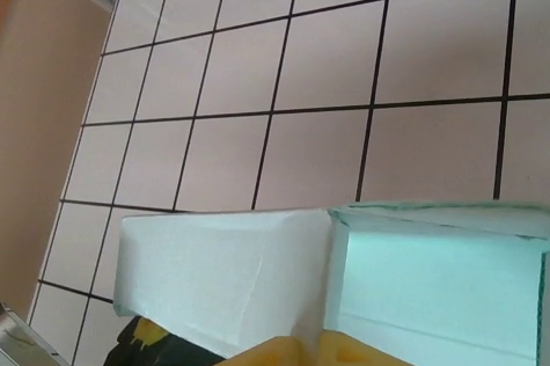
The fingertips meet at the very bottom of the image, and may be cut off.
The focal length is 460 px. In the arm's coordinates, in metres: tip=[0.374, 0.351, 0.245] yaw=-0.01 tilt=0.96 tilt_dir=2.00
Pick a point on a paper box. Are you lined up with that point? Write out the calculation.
Paper box: at (264, 269)
Where the gripper would land if lowered vertically: (503, 363)
Error right in the image ≈ -0.017 m
Error up in the image ≈ 0.023 m
Image right, in the arm's axes = (cos(yaw), sin(yaw)) = (cos(-0.01), sin(-0.01)) = (1.000, -0.010)
Image up, in the arm's axes = (-sin(yaw), cos(yaw)) = (0.010, 1.000)
Move = error right × image right + error up × image up = -0.017 × (1.000, -0.010) + 0.023 × (0.010, 1.000) = (-0.017, 0.023) m
New position = tip + move = (0.374, 0.351) + (-0.017, 0.023) = (0.357, 0.374) m
Distance to move = √((-0.017)² + 0.023²) = 0.029 m
Lined up (within 0.02 m)? 0.029 ≥ 0.02, so no
